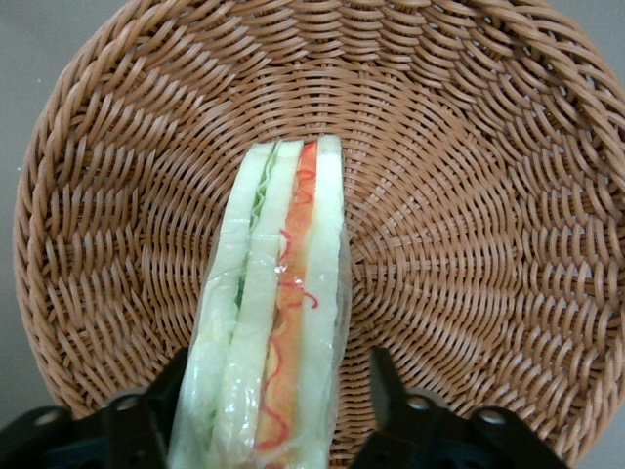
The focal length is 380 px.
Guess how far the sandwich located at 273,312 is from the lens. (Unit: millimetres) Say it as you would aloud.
one hundred thirty-two millimetres
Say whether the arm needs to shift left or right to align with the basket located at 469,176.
right
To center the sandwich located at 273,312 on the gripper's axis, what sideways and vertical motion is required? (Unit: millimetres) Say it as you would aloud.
left by two millimetres; up by thirty-two millimetres
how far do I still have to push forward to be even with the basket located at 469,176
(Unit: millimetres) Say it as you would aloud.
forty-eight millimetres
